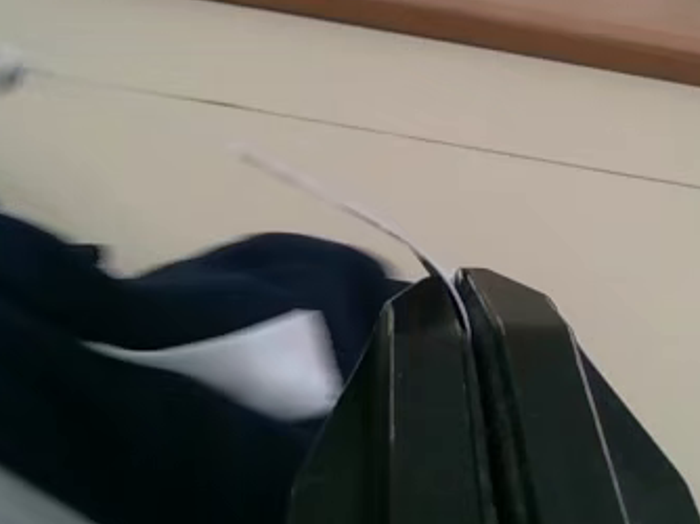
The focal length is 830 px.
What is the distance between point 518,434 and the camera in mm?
66

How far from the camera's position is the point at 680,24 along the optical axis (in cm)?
36.8

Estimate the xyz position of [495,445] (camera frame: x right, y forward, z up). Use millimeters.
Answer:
(12, 67, -15)

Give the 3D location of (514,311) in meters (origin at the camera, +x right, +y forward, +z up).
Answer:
(0.016, 0.079, -0.005)

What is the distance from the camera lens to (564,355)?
0.242ft

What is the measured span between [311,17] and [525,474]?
366 millimetres

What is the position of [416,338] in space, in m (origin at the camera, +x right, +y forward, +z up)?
(0.006, 0.076, -0.007)

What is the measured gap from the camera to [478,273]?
0.289 ft

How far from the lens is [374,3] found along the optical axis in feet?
1.278

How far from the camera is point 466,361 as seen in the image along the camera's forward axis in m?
0.074

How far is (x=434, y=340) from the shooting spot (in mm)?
76

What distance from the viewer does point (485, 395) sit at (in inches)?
2.82

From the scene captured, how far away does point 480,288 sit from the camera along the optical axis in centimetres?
8.4
